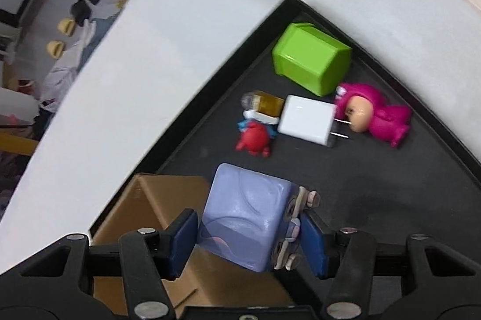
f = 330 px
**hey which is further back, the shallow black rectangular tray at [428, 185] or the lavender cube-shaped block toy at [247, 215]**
the shallow black rectangular tray

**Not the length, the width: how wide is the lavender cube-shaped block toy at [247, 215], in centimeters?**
3.5cm

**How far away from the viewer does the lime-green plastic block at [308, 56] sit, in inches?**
9.8in

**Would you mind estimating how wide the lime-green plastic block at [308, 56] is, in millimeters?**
63mm

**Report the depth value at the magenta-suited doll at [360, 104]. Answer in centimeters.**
23.3cm

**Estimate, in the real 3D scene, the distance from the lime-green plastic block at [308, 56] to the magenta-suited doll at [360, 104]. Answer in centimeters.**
5.5cm

